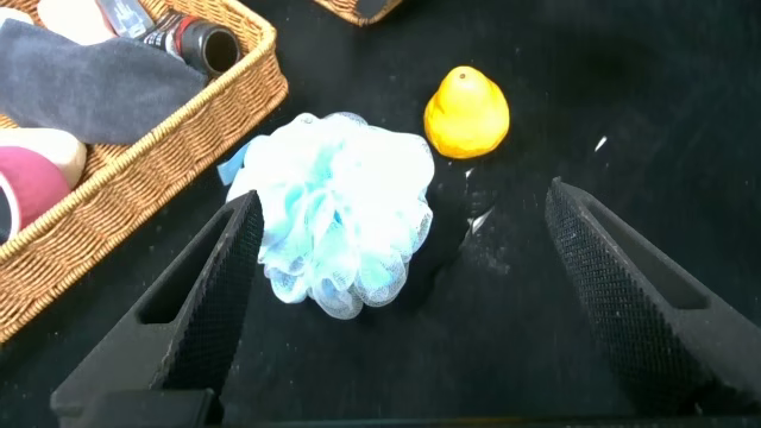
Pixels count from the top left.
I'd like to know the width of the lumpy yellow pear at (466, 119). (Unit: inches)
I'd put it at 2.7 in.

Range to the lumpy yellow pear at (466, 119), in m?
I'd estimate 0.304 m.

